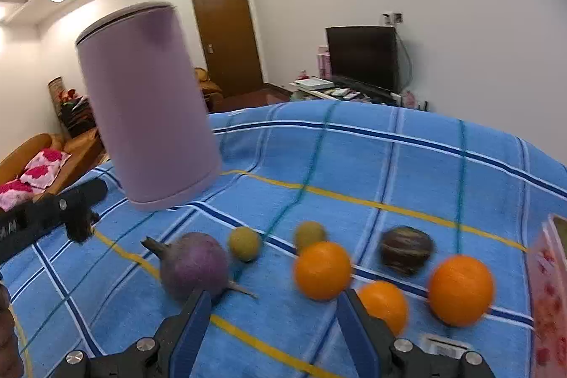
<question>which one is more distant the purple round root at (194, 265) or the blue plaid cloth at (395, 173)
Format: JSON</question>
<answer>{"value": "blue plaid cloth"}</answer>
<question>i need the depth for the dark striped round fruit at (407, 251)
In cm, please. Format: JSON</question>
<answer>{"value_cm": 15.2}</answer>
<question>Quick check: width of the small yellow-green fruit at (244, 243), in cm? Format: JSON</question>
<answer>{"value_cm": 2.6}</answer>
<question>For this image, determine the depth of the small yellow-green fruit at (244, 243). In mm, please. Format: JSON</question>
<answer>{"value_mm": 190}</answer>
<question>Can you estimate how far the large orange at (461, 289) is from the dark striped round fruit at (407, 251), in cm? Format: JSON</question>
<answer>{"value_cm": 4.6}</answer>
